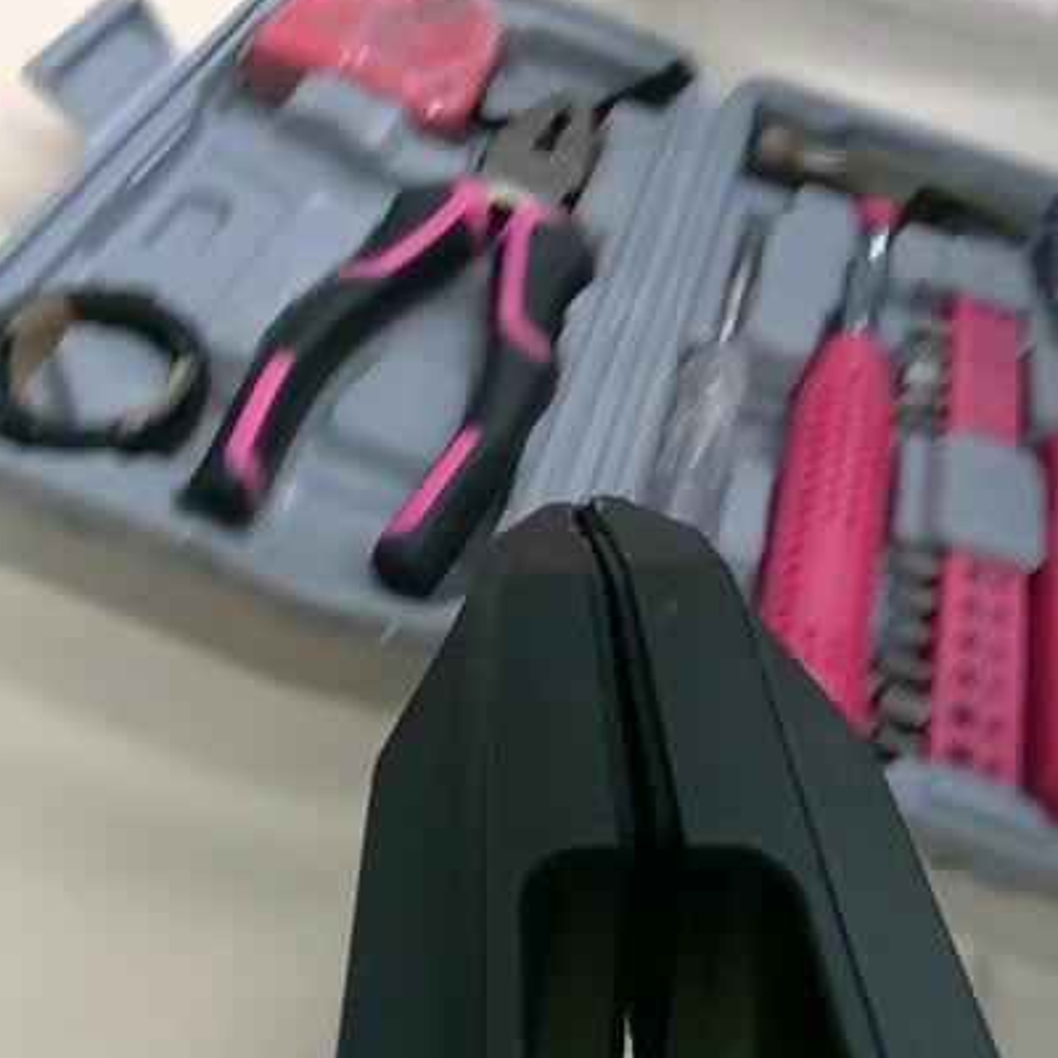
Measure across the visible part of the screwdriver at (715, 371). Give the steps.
Actual size ≈ 1.4 cm
Endpoints: (683, 364), (747, 379)
Size in pixels = √((747 − 683)² + (379 − 364)²) = 66 px
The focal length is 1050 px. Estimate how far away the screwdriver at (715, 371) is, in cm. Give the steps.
Distance from the camera = focal length × actual size / size in pixels = 1050 × 1.4 / 66 = 22.3 cm
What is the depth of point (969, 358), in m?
0.235
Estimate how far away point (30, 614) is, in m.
0.178
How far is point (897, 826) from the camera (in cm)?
6.1
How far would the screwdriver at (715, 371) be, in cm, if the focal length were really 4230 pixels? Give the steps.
Distance from the camera = focal length × actual size / size in pixels = 4230 × 1.4 / 66 = 89.7 cm
